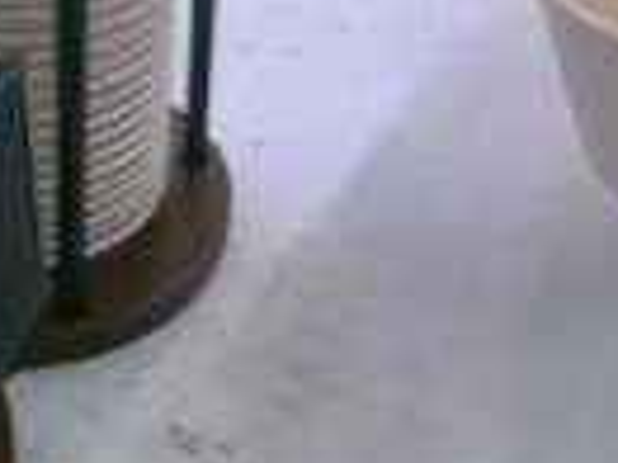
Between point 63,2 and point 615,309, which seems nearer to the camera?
point 63,2

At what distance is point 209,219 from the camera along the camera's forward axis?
0.281 metres

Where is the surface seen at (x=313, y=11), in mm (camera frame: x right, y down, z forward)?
(2, -84, 387)

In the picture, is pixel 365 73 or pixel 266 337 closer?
pixel 266 337

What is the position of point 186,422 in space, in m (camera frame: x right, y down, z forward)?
(-0.029, 0.044, 0.246)

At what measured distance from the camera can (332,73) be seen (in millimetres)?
358

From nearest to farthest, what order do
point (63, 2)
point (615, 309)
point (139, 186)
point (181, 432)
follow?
1. point (63, 2)
2. point (181, 432)
3. point (139, 186)
4. point (615, 309)

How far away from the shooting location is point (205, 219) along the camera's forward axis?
281mm

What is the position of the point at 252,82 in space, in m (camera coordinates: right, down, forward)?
(-0.019, -0.051, 0.349)

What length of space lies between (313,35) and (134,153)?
0.142m

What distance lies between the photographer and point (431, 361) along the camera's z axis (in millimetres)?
268

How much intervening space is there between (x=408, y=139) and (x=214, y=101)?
0.213 feet

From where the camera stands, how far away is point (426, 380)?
263 mm

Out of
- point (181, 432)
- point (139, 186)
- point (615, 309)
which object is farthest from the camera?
point (615, 309)

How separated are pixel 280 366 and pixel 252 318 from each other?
0.017 m

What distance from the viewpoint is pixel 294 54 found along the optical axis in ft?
1.199

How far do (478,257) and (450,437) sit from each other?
64mm

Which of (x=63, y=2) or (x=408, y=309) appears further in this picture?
(x=408, y=309)

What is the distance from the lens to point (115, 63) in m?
0.228

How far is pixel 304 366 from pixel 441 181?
88mm

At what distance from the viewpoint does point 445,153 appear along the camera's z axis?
33.3 cm

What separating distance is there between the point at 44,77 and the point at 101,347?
0.070 m

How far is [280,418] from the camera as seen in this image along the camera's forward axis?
0.249 m
